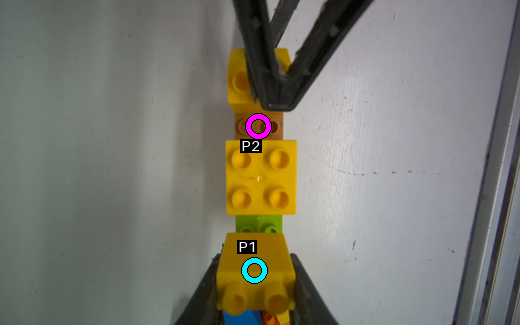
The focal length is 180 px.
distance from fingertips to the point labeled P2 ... 6.8cm.
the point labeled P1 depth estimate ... 7.1cm.
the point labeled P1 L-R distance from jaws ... Left: 0.1cm.
